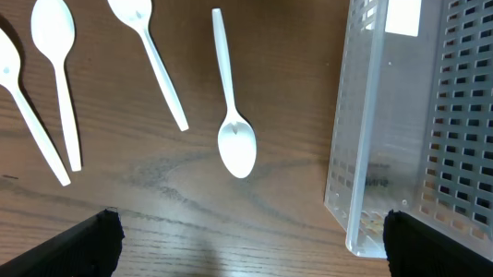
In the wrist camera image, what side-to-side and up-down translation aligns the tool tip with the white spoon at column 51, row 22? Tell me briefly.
Approximately 0.183 meters left and 0.034 meters up.

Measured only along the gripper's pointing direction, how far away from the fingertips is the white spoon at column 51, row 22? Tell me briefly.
Looks like 0.215 meters.

